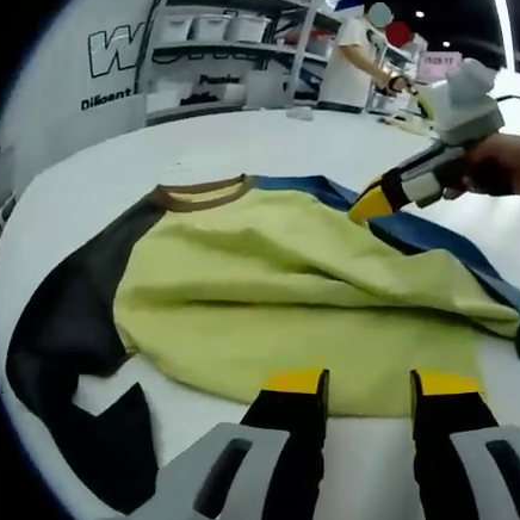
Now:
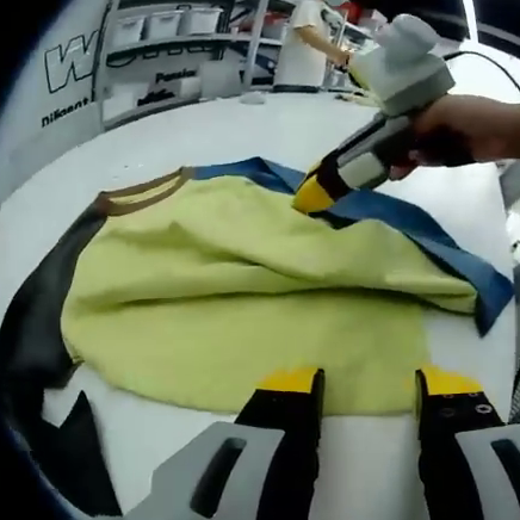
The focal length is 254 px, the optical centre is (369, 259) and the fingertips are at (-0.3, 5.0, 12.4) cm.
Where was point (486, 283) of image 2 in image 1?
out of view
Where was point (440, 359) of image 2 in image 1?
[487, 376]
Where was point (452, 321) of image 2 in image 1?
[497, 343]
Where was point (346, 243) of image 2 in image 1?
[411, 267]
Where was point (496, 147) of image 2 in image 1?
out of view
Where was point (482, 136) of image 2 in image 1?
out of view
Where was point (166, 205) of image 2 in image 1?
[232, 210]
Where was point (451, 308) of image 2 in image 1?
[499, 331]
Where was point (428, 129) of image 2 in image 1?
[479, 160]
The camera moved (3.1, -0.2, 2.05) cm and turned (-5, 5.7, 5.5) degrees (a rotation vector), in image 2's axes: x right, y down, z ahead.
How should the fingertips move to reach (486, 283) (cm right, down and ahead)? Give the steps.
Match in image 1: out of view, so can't triangulate
Depth: about 19.5 cm
Right of the camera: about 9.7 cm
Down from the camera: about 1.9 cm
From the fingertips = (right, down, depth) - fingertips = (9.7, 1.9, 19.5) - (-0.3, 5.0, 12.4) = (10.0, -3.1, 7.1) cm
Between the fingers? no
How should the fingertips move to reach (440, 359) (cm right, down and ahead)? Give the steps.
Match in image 1: (487, 376)
Lens distortion: too large to triangulate
Depth: about 15.5 cm
Right of the camera: about 4.8 cm
Down from the camera: about 6.6 cm
From the fingertips = (right, down, depth) - fingertips = (4.8, 6.6, 15.5) - (-0.3, 5.0, 12.4) = (5.1, 1.6, 3.1) cm
Between the fingers? no
